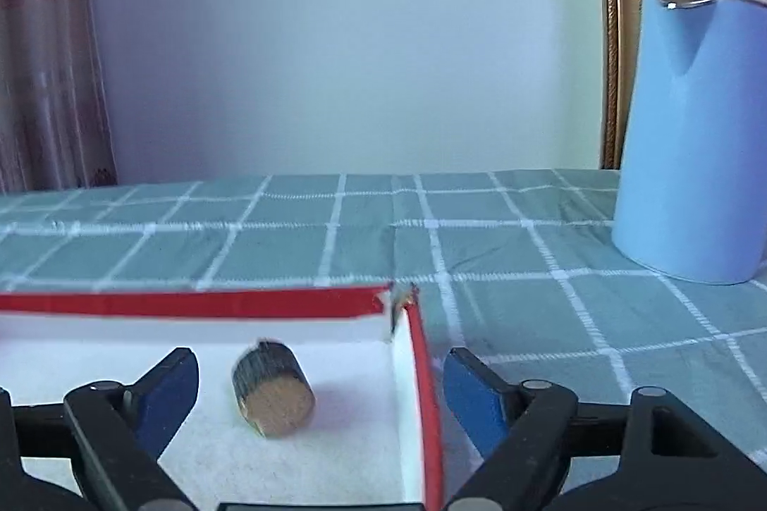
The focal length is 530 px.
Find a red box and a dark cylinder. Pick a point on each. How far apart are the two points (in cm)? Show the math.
Red box: at (185, 304), depth ≈ 30.9 cm
Dark cylinder: at (273, 398), depth ≈ 23.1 cm
Offset across the image ≈ 6.8 cm
Depth offset = 30.9 − 23.1 = 7.8 cm
Straight-line distance = √(offset across the image² + depth offset²) = √(6.8² + 7.8²) = 10.3 cm
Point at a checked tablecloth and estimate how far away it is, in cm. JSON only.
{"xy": [573, 326], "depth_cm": 30.6}
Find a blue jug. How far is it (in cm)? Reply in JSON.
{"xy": [694, 144], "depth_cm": 32.0}
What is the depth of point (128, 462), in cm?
6.7
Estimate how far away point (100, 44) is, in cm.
127.4
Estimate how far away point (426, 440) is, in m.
0.19
